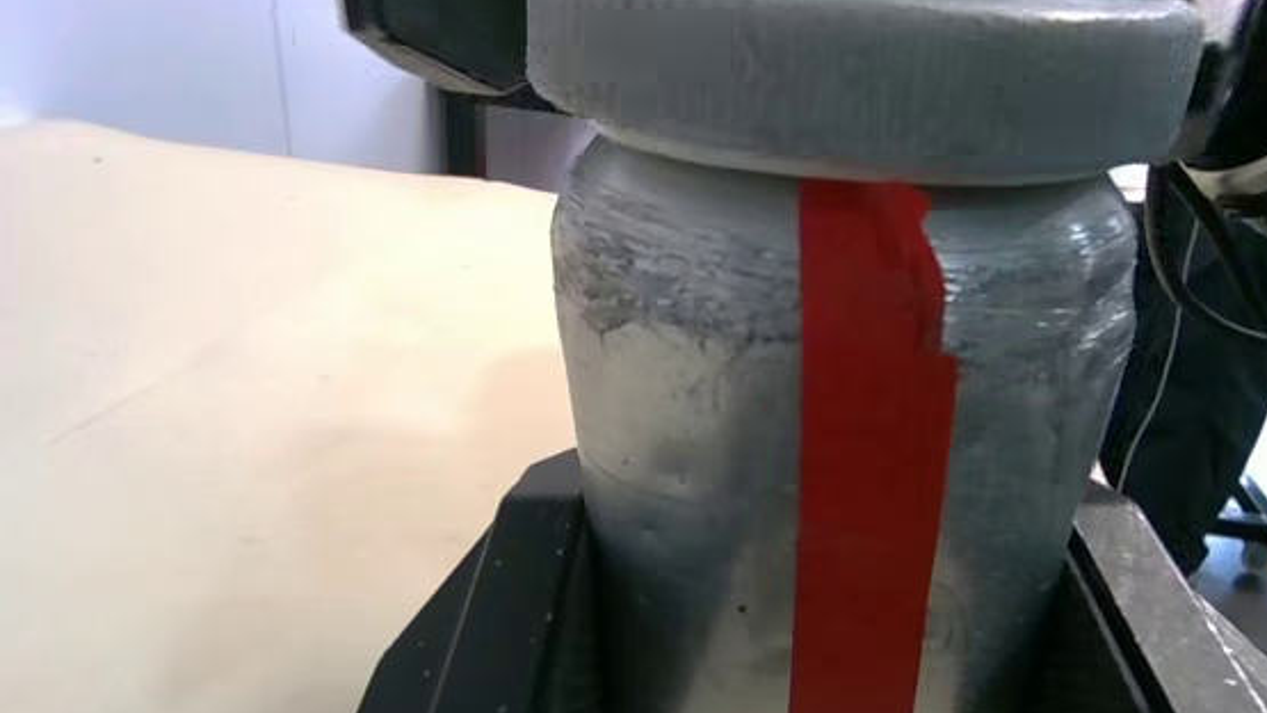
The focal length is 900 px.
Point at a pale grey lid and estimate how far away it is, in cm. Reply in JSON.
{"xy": [800, 67], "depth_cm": 5.4}
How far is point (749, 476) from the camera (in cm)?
6.2
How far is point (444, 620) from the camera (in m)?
0.066
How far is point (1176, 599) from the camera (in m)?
0.066
